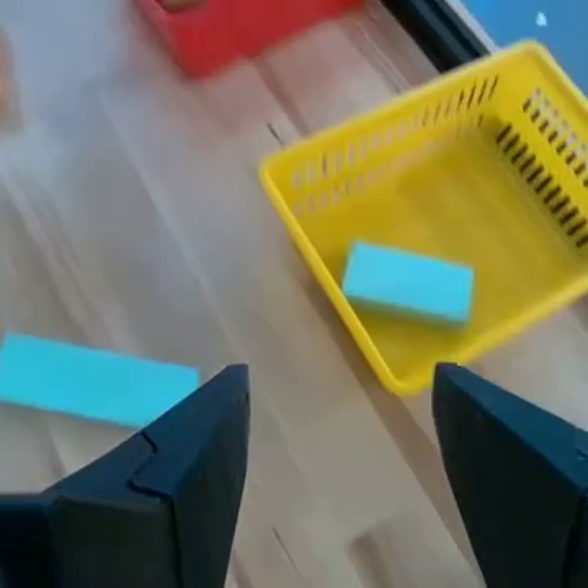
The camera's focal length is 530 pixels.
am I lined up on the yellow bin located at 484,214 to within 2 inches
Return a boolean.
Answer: False
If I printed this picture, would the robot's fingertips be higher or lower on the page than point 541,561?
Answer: Higher.
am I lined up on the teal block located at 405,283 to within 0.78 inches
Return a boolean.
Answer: False
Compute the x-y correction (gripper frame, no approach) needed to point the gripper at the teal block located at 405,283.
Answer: Right by 0.040 meters, then down by 0.026 meters.
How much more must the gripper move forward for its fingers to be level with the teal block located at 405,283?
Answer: 0.140 meters.
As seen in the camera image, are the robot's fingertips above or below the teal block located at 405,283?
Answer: Below.
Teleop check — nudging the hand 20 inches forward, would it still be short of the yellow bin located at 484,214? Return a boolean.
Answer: False
